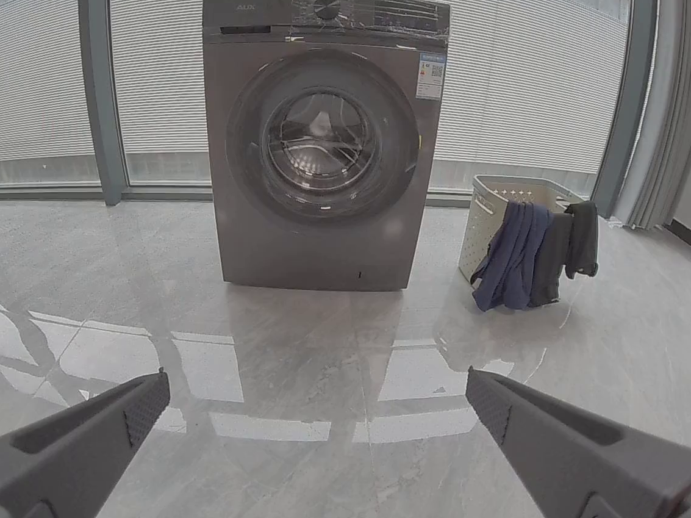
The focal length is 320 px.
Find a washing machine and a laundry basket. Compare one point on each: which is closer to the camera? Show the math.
Washing machine: at (321, 86), depth ≈ 71.8 cm
Laundry basket: at (492, 199), depth ≈ 86.9 cm
Comparison: 71.8 < 86.9
Answer: washing machine
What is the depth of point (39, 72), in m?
1.31
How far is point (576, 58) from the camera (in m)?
1.32
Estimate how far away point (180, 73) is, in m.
1.38
